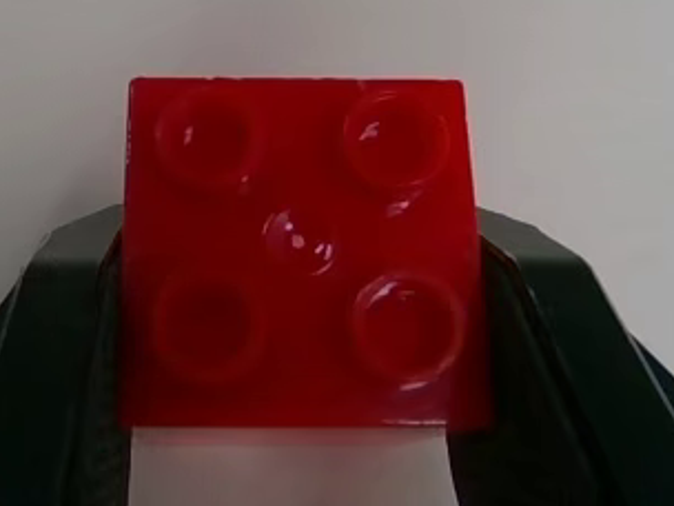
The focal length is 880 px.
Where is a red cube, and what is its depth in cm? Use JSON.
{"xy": [304, 291], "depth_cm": 7.6}
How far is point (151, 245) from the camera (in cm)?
7.8
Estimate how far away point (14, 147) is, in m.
0.113
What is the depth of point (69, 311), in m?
0.070
